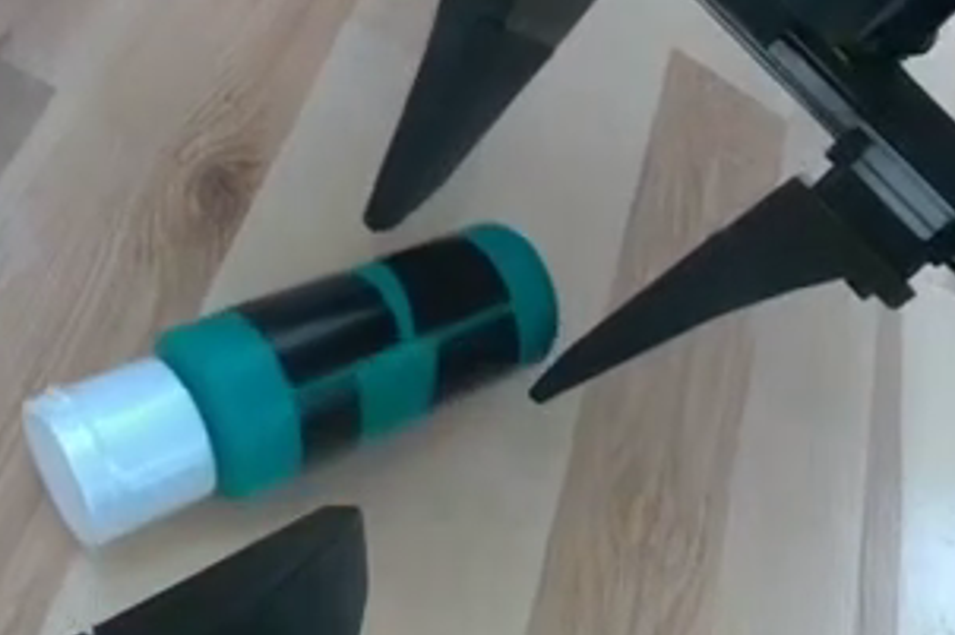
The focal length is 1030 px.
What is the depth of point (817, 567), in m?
0.268
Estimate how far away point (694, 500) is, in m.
0.256
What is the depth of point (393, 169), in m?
0.209
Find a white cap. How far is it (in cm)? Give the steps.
Location: (115, 428)
Endpoints: (47, 480), (196, 412)
Span in the image = √((196 - 47)² + (480 - 412)²) = 164 px
True span ≈ 2.6 cm
Depth = focal length · true span / span in the image = 1030 · 2.6 / 164 = 16.3 cm
